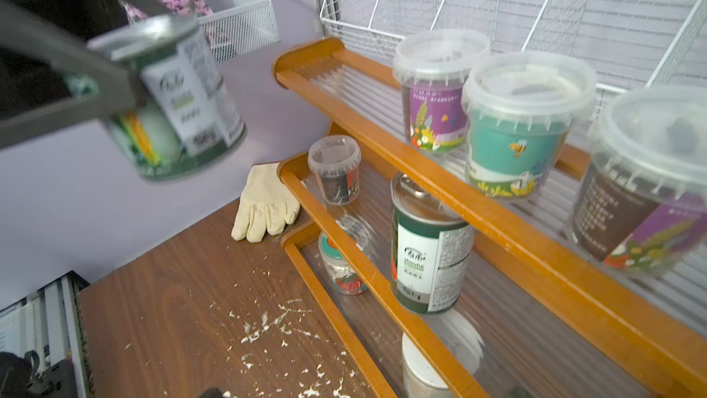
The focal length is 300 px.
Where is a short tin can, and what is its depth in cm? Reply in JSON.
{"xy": [432, 235], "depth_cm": 22.1}
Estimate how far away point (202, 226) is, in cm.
66.1
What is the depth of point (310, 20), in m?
0.691
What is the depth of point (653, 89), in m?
0.144
